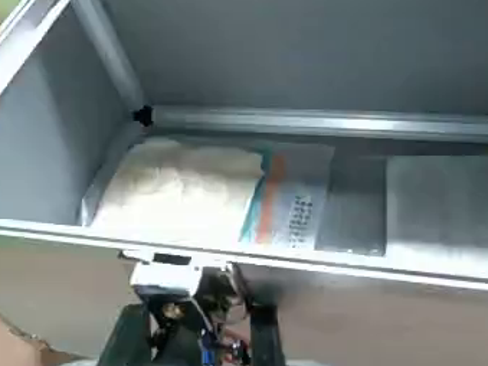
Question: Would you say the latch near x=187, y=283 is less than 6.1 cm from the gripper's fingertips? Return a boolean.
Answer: true

